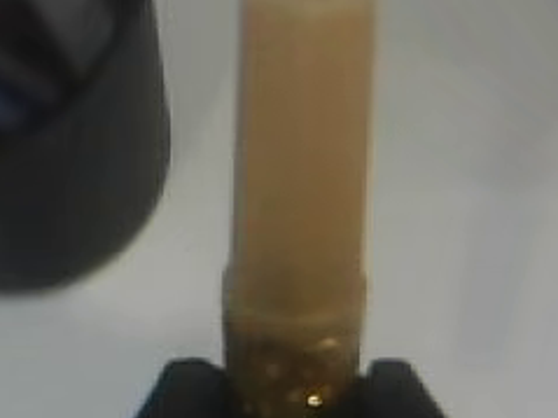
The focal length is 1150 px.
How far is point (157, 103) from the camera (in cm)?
26.7
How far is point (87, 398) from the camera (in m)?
0.286
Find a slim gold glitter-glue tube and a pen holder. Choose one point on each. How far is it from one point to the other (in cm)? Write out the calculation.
Slim gold glitter-glue tube: pixel (295, 281), depth ~ 10.4 cm
Pen holder: pixel (29, 206), depth ~ 24.3 cm
Gap in the image plane ~ 5.3 cm
Depth gap = 24.3 - 10.4 = 13.9 cm
Distance = sqrt(gap in the image plane**2 + depth gap**2) = sqrt(5.3**2 + 13.9**2) = 14.9 cm
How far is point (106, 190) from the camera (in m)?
0.261
